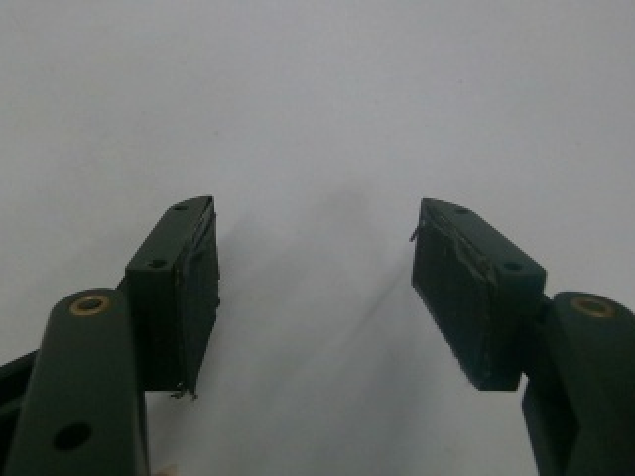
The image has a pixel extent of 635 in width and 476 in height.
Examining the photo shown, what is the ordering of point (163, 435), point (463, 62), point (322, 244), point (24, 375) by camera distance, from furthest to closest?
1. point (463, 62)
2. point (322, 244)
3. point (163, 435)
4. point (24, 375)

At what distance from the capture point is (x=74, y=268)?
11.1 centimetres

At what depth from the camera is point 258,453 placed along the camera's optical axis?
4.26 inches

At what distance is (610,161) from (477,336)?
4.37 inches

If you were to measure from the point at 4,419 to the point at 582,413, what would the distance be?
0.08 meters

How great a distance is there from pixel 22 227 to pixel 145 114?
47 mm

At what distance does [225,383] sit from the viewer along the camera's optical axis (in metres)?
0.11

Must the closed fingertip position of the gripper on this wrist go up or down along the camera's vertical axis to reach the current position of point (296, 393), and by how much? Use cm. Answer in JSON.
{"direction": "down", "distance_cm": 3.9}

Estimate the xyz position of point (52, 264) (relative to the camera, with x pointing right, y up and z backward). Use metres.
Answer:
(-0.071, -0.007, -0.110)

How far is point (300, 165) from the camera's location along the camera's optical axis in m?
0.13

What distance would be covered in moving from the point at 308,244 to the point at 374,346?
0.03 metres

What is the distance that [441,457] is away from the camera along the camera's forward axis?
0.382ft

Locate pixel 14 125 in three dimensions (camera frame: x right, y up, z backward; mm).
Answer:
(-87, 32, -118)

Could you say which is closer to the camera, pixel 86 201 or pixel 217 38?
pixel 86 201

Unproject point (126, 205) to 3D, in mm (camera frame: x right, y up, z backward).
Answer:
(-54, 9, -118)

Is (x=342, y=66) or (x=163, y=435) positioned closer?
(x=163, y=435)

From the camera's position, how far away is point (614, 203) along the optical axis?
0.15 m

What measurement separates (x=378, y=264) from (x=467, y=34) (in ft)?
0.30

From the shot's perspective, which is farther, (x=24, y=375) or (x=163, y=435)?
(x=163, y=435)

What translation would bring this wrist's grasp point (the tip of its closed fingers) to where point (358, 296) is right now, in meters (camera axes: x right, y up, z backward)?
(0.009, -0.015, -0.012)

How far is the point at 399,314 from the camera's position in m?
0.12

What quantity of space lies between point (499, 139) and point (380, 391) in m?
0.09

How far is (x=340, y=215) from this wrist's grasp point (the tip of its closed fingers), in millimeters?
20

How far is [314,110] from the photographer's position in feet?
0.45

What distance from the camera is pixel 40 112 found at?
0.12 m

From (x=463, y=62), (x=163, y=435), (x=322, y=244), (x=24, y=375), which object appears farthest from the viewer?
(x=463, y=62)

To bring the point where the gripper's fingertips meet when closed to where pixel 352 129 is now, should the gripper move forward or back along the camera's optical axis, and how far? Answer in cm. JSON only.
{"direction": "forward", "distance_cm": 2.6}
